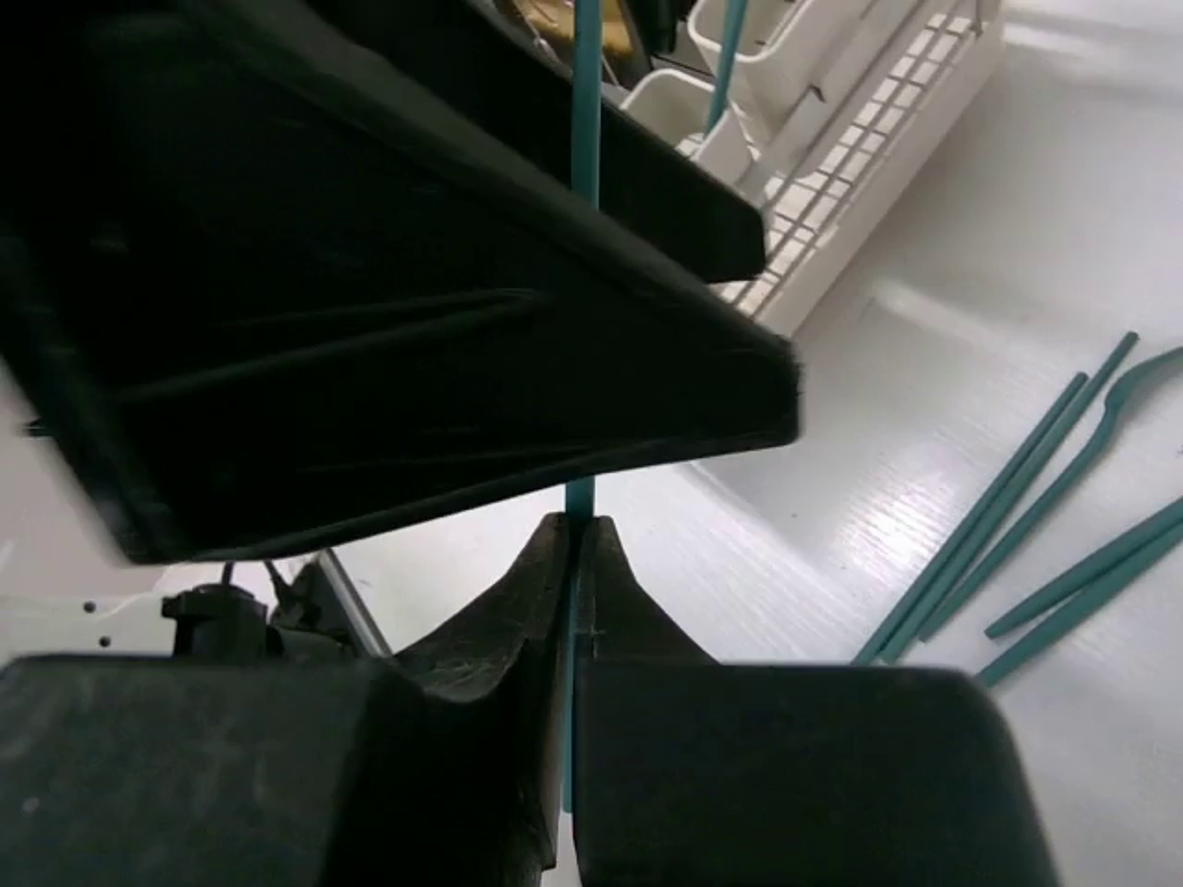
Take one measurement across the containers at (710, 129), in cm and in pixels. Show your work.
Actual span ≈ 5.4 cm
Edge pixels: (641, 79), (751, 158)
Span in pixels = √((751 - 641)² + (158 - 79)²) = 135 px
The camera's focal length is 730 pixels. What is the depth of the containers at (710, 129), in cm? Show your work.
Distance from the camera = focal length · actual span / span in pixels = 730 · 5.4 / 135 = 29.2 cm
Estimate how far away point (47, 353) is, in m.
0.08
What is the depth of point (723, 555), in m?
0.41
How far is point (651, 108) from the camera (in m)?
0.29
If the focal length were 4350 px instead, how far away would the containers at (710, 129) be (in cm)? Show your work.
Distance from the camera = focal length · actual span / span in pixels = 4350 · 5.4 / 135 = 174.0 cm
